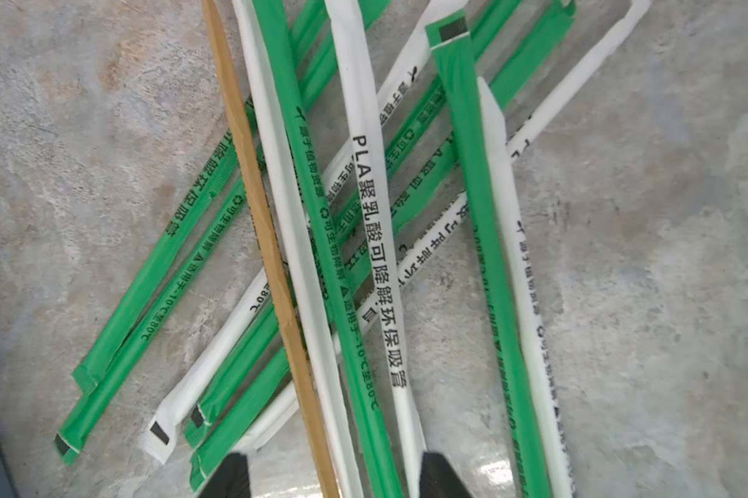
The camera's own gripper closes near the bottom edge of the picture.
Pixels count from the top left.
To grab the green straw at [449, 36], do I steer left or right? Answer: right
Please report the up or down distance, in the wrist camera image, between the gripper's pointing line and the green straw at [449, 36]. Answer in centimetres. Answer: 8.2 up
What's the remaining forward stroke to the green straw at [449, 36] in centimetres? Just the number. Answer: 10.5
